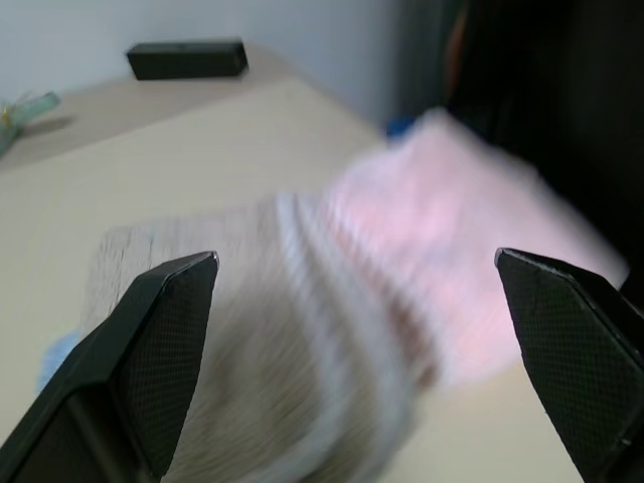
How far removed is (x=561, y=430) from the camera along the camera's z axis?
0.245ft

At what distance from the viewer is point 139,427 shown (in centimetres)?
6.2

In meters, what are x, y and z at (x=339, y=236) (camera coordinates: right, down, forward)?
(0.013, -0.002, 0.223)

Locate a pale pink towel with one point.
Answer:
(453, 252)

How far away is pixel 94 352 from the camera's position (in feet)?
0.198

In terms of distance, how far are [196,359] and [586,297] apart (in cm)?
7.8

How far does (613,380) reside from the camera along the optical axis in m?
0.062

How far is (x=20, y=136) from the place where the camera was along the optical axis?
1.572ft

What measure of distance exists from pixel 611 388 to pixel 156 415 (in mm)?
75

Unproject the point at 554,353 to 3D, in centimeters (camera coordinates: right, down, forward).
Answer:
(4.7, 2.2, 7.7)

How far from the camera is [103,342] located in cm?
6.2

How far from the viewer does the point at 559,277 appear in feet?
0.252

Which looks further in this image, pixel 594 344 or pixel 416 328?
pixel 416 328

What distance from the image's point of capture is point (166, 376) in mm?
71

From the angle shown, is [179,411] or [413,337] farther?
[413,337]

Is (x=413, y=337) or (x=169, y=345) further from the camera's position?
(x=413, y=337)

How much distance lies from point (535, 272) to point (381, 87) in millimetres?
899

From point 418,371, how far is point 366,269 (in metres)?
0.056
